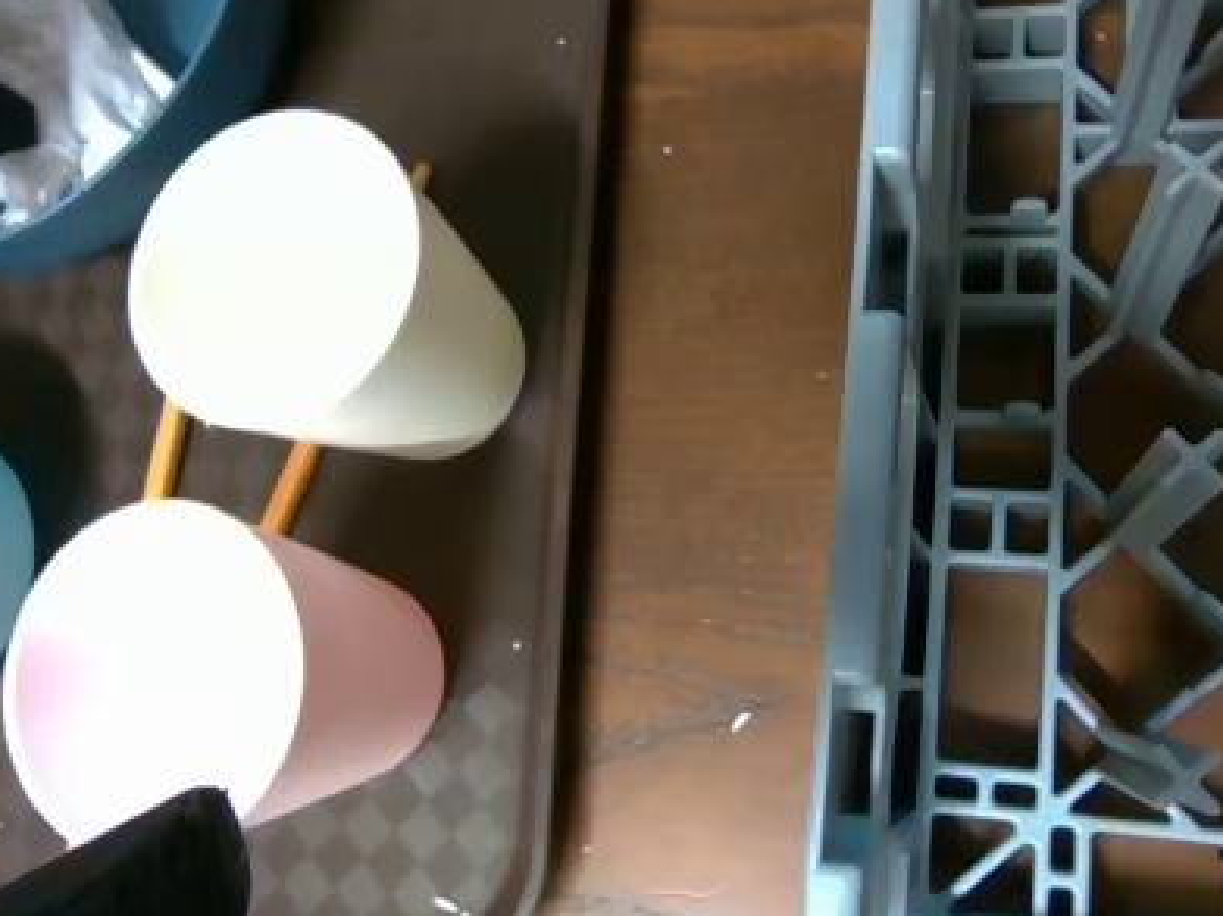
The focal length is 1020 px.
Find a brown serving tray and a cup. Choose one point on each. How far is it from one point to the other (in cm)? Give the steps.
Brown serving tray: at (445, 35), depth ≈ 32.9 cm
Cup: at (320, 314), depth ≈ 22.6 cm
Gap across the image ≈ 11.0 cm
Depth gap = 32.9 - 22.6 = 10.3 cm
Total distance = √(gap across the image² + depth gap²) = √(11.0² + 10.3²) = 15.1 cm
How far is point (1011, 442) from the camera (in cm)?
25.6
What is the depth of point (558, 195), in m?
0.31
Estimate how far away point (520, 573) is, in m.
0.29
